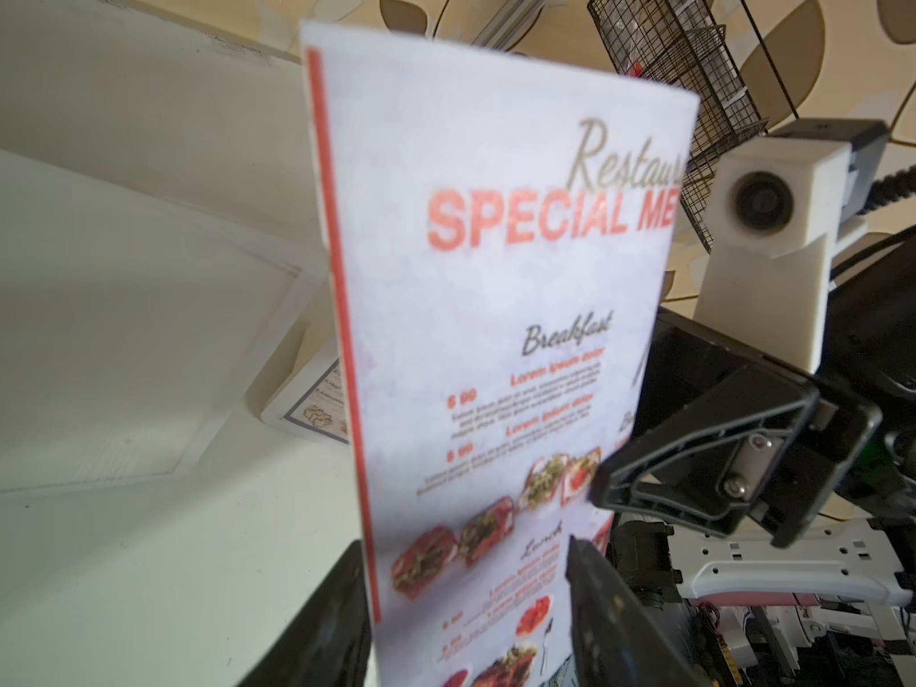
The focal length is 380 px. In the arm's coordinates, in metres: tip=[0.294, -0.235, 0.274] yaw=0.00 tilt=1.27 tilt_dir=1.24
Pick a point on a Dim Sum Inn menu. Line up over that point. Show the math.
Dim Sum Inn menu: at (500, 168)
Going straight down, the gripper lands at: (467, 559)
Offset right in the image ≈ -0.050 m, after correcting for the viewing angle (in raw pixels, the point is right of the landing spot)
Offset up in the image ≈ 0.041 m
Image right, in the arm's axes = (cos(yaw), sin(yaw)) = (cos(0.00), sin(0.00)) = (1.000, 0.000)
Image up, in the arm's axes = (-sin(yaw), cos(yaw)) = (0.000, 1.000)
Move = offset right × image right + offset up × image up = -0.050 × (1.000, 0.000) + 0.041 × (0.000, 1.000) = (-0.050, 0.041) m
Target = tip + move = (0.294, -0.235) + (-0.050, 0.041) = (0.244, -0.194) m
Distance to move = √((-0.050)² + 0.041²) = 0.065 m
Lined up already (within 0.02 m)? 0.065 ≥ 0.02, so no
